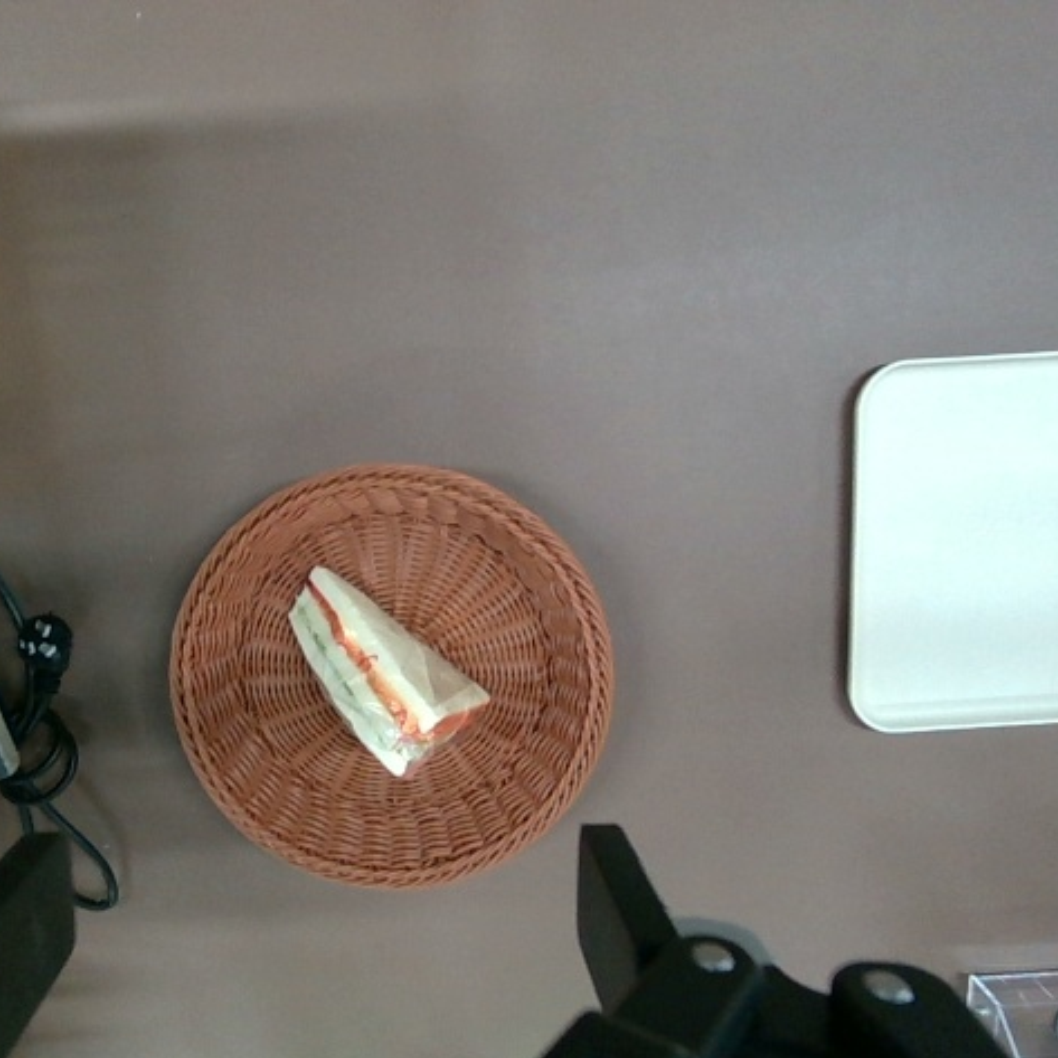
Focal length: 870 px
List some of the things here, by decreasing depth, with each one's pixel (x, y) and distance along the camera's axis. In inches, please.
1. brown wicker basket: [455, 558]; 23.7 in
2. wrapped sandwich: [399, 696]; 20.5 in

